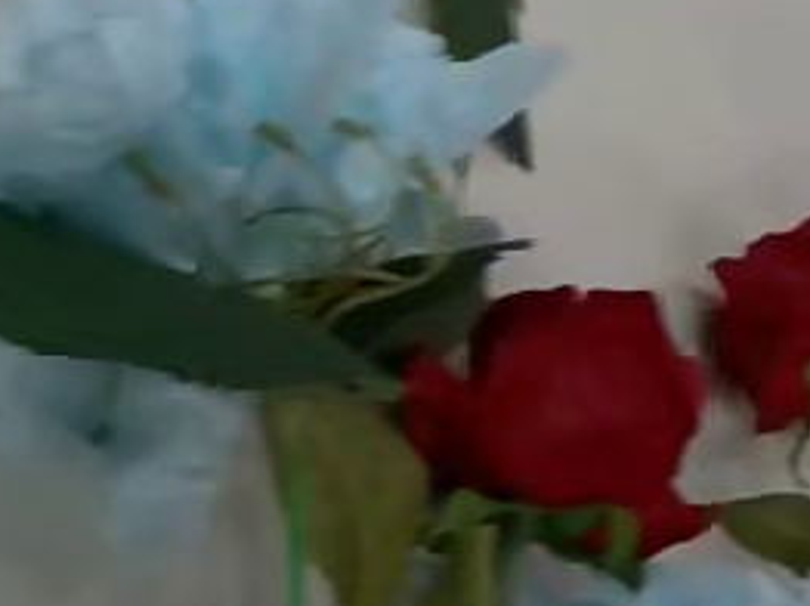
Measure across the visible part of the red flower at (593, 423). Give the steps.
True span ≈ 7.7 cm
Edges: (403, 423), (697, 423)
Span in the image = 697 − 403 = 294 px
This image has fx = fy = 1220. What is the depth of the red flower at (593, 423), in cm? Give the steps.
Depth = focal length × true span / span in the image = 1220 × 7.7 / 294 = 32.0 cm
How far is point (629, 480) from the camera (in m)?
0.309
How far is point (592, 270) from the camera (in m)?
0.430
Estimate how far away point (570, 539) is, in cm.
31.9
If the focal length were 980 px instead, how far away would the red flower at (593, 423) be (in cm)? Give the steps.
Depth = focal length × true span / span in the image = 980 × 7.7 / 294 = 25.7 cm
